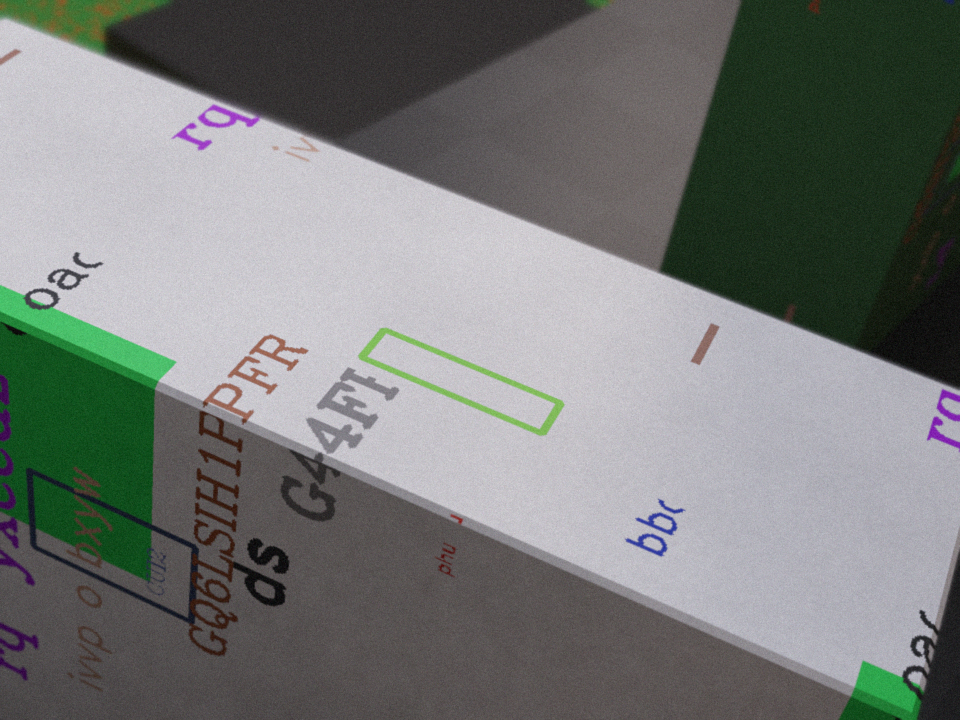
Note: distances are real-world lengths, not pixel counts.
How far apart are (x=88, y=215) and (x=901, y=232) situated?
190mm

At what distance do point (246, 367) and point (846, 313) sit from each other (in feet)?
0.637

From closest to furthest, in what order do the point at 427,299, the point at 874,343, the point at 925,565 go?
the point at 925,565 → the point at 427,299 → the point at 874,343

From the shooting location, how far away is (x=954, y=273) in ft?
1.308

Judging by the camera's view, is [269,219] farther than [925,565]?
Yes

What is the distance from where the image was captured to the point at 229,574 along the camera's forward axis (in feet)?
0.656

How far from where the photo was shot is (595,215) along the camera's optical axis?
1.286 ft

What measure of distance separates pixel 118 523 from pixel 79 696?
4.5cm

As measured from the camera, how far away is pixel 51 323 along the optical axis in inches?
7.45

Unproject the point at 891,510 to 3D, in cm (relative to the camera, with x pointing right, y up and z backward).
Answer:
(5.2, -1.9, -18.8)

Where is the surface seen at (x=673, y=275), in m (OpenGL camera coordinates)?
(0.049, 0.021, -0.372)

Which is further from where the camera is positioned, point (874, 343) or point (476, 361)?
point (874, 343)

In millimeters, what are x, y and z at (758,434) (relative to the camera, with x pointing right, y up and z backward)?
(37, -10, -195)

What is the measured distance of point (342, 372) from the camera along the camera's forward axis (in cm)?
19.1

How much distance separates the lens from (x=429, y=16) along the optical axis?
1.947 meters

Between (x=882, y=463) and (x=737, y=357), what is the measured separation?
0.082ft

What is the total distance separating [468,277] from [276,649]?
0.058 meters

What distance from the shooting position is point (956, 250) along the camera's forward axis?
38.7cm

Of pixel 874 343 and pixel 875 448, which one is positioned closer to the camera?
pixel 875 448

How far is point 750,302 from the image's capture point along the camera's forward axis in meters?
0.361

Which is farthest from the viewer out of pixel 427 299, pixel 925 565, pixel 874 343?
pixel 874 343

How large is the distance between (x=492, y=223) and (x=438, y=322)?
0.084ft

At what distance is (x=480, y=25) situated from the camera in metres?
1.951
